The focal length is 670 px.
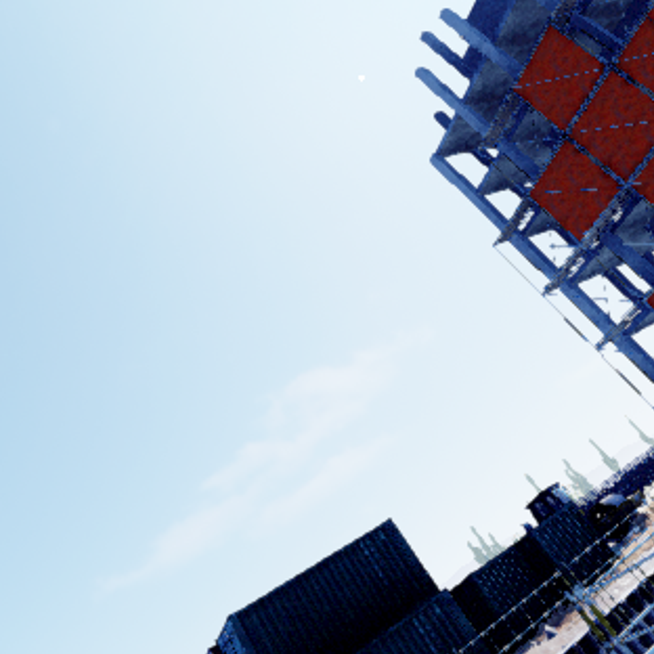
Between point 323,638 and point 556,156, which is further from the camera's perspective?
point 556,156

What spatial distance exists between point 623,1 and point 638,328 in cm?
1730

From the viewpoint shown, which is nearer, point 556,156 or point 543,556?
point 543,556

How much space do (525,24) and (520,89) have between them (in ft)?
19.8

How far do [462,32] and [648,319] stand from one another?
19.4m

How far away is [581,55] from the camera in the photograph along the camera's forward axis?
31.8 meters

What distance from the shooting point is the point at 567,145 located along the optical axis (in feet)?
111

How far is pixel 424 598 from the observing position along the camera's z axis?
70.3 feet

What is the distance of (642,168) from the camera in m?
31.4

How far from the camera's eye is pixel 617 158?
3213 cm

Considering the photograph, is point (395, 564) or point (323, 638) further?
point (395, 564)

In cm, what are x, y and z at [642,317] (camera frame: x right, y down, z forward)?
(1647, -76, 3638)

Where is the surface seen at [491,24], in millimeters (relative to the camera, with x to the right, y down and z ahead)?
(10484, -19594, 41865)

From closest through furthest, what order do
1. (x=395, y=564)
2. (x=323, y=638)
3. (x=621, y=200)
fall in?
(x=323, y=638)
(x=395, y=564)
(x=621, y=200)

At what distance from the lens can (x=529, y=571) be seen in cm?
2417

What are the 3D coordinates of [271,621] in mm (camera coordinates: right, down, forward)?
(-1633, 8161, 19815)

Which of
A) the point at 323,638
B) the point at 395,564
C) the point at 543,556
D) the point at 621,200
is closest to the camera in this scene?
the point at 323,638

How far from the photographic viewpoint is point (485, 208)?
41.7 metres

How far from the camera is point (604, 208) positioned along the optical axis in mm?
33499

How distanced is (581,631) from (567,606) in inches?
272

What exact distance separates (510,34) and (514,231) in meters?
11.4

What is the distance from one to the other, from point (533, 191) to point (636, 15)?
10649mm

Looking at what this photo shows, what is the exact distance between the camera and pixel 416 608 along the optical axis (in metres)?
21.2
